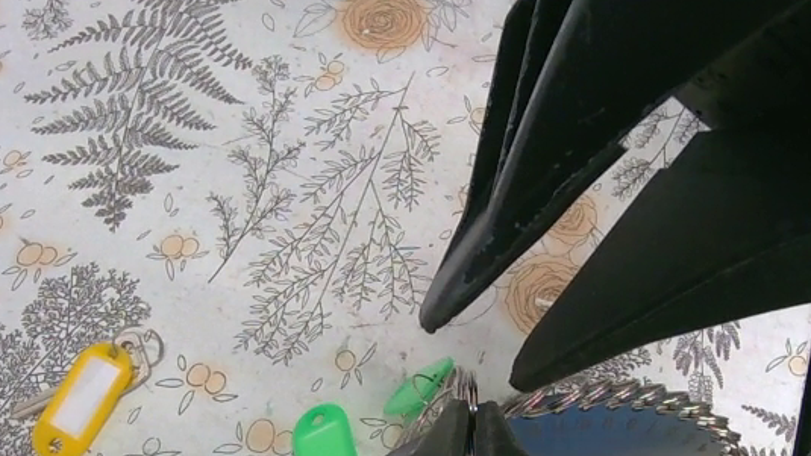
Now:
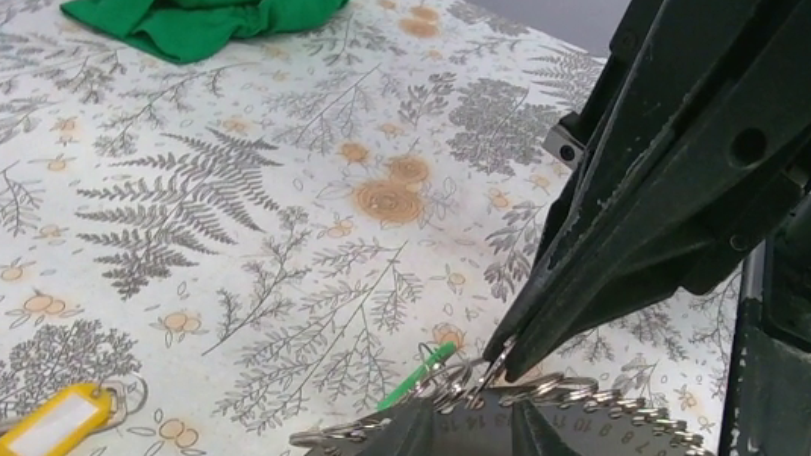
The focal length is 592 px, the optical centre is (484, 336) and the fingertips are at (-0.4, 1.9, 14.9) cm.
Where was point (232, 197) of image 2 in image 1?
[196, 62]
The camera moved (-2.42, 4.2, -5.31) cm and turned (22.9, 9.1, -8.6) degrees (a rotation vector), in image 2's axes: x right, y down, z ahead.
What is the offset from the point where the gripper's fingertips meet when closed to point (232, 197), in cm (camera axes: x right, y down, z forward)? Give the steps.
In image 1: (196, 62)
Lens distortion: small
Corrected for the turn = (196, 62) rotated by (-22.9, -9.1, 8.6) degrees = (137, 260)
Disparity in x = 137 - 232 = -95 px
Pixels from centre = 137 - 484 = -347 px
Depth = (focal length * move right - pixels from centre * move ahead) / disparity = (592 * (-2.42) - (-347) * (-5.31)) / (-95) = (-1432.64 - 1842.57) / (-95) = -3275.21 / (-95) = 34.5 cm
Right of the camera = (x - centre x) * depth / focal length = (232 - 484) * 34.5 / 592 = -14.7 cm
Down from the camera = (y - centre y) * depth / focal length = (197 - 336) * 34.5 / 592 = -8.1 cm
Offset = (right, down, depth) - fingertips = (-14.7, -8.1, 34.5) - (-0.4, 1.9, 14.9) = (-14.3, -10.0, 19.6) cm
Would closing now pinch that exact spot? no
